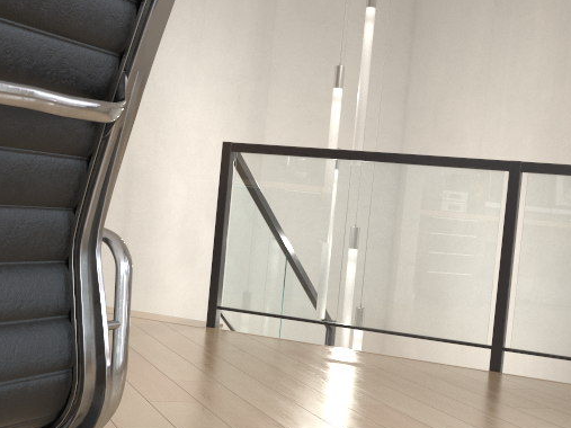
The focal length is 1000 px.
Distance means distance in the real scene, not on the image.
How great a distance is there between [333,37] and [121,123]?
7.22 meters

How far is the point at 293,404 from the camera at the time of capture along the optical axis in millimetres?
3516

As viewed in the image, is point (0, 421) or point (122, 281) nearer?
point (0, 421)

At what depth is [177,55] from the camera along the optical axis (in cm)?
663

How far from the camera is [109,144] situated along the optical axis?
1063 mm

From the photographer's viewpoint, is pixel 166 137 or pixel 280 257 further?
pixel 166 137

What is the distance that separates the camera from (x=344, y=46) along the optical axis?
8179mm

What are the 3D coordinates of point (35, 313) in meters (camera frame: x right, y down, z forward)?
(-0.26, 0.10, 1.03)

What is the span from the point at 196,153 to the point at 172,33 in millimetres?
883

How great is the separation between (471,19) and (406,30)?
3.03 ft

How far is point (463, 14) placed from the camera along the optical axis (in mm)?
7653

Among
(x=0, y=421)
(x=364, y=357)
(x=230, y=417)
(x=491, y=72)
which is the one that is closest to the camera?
(x=0, y=421)

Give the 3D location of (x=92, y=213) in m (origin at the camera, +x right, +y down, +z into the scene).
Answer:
(-0.21, 0.00, 1.08)

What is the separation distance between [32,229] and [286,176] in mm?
4220

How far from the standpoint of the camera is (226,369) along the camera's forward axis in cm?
409

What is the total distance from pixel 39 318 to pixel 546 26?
6086 mm

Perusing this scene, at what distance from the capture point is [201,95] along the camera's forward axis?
6.97 metres

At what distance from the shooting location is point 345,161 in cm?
509

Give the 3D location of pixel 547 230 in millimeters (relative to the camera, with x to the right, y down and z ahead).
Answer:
(1222, 77, 4678)

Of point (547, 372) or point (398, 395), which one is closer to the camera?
point (398, 395)

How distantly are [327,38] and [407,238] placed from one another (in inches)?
139

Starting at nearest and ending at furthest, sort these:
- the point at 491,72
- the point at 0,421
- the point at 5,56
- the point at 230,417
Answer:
the point at 5,56, the point at 0,421, the point at 230,417, the point at 491,72

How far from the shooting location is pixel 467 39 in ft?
24.8
